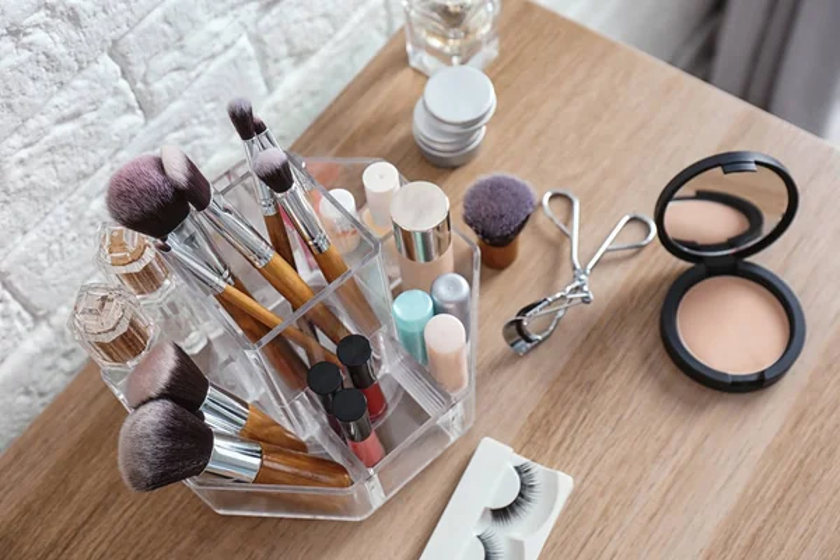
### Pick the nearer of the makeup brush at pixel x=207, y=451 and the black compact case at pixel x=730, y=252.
The makeup brush.

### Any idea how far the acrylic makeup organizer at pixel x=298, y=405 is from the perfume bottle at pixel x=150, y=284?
3.9 inches.

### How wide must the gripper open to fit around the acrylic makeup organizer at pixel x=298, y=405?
7.3 inches.

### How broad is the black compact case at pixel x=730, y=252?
2.4 inches.

